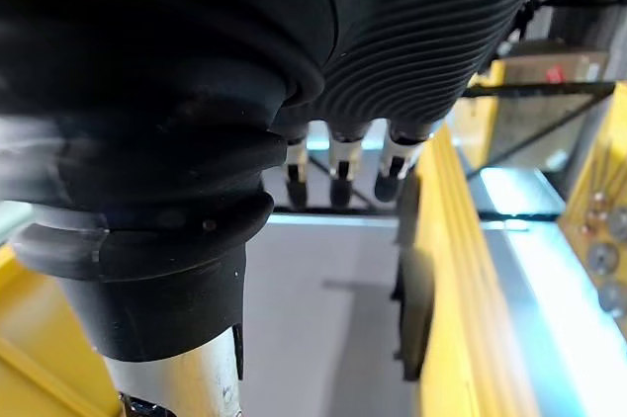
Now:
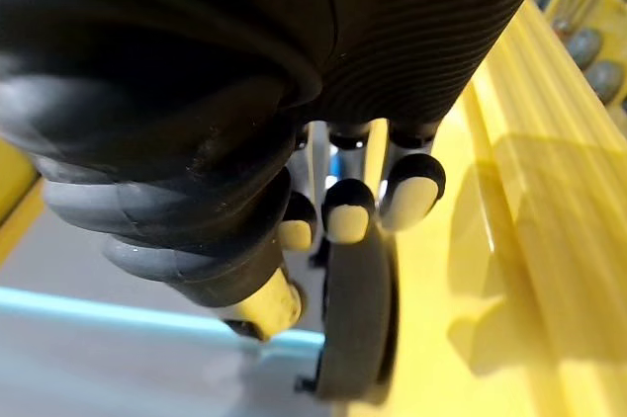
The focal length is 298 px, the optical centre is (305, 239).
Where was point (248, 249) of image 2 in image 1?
on the gripper
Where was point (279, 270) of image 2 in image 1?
on the gripper
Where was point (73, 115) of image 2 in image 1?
on the gripper
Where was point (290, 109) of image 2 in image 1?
on the gripper
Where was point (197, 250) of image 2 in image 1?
on the gripper
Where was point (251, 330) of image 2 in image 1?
on the gripper
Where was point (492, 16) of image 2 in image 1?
on the gripper
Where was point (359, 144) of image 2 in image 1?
on the gripper
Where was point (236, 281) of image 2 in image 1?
on the gripper
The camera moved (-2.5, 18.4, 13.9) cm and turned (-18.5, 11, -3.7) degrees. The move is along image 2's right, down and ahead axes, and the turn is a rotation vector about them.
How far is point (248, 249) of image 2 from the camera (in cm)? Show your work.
Same point in image 1: it moves with the camera, so can't triangulate
Depth by eye ≈ 7.1 cm
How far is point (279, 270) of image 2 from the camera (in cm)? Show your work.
Same point in image 1: it moves with the camera, so can't triangulate
Depth by eye ≈ 9.8 cm
